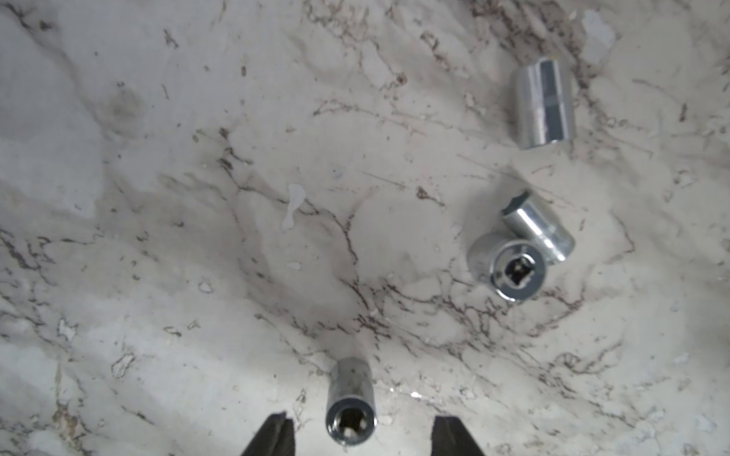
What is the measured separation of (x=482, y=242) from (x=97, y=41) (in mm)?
150

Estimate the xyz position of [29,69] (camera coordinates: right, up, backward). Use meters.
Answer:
(-0.116, 0.051, -0.118)

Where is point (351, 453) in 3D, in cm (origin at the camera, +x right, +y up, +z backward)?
(-0.5, -8.6, -13.9)

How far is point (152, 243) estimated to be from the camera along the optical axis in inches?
4.97

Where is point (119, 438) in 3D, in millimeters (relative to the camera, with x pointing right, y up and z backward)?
(-97, -78, -133)

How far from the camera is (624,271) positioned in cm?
13.7

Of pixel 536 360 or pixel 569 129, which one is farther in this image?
pixel 536 360

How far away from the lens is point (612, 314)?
138 millimetres

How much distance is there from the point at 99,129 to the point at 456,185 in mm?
129

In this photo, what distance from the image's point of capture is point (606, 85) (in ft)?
0.423

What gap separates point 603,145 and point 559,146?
0.017m

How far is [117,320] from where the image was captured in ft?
0.421

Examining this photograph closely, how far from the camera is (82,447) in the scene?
0.436 ft

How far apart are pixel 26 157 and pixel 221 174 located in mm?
68

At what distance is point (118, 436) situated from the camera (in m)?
0.133

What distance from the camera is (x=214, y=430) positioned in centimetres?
13.5

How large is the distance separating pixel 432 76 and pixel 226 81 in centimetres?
7.3

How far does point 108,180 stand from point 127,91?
30 mm

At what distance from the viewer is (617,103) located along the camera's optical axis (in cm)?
13.0
